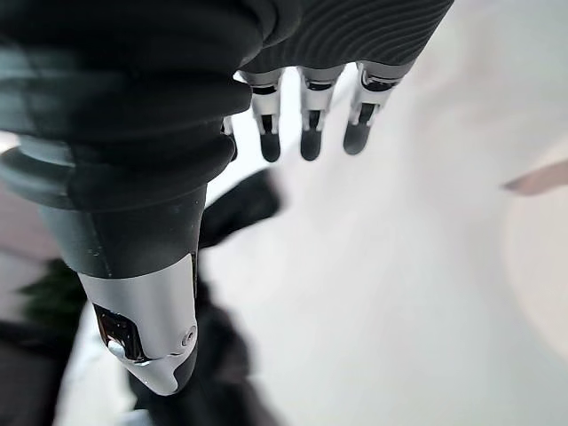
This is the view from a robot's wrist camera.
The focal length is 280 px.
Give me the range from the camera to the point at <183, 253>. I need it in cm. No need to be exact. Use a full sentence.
The point at <183, 253> is at a depth of 7 cm.

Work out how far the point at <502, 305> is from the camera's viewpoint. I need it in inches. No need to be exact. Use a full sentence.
The point at <502, 305> is at a depth of 8 in.

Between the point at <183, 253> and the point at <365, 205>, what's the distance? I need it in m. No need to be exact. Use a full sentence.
Measured in 3D, the distance from the point at <183, 253> to the point at <365, 205> is 0.26 m.

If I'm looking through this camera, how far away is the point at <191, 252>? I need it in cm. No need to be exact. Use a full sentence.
The z-distance from the camera to the point at <191, 252> is 7 cm.

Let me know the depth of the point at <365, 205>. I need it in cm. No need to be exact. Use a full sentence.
From the lens, the point at <365, 205> is about 30 cm away.

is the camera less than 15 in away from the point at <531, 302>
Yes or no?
yes

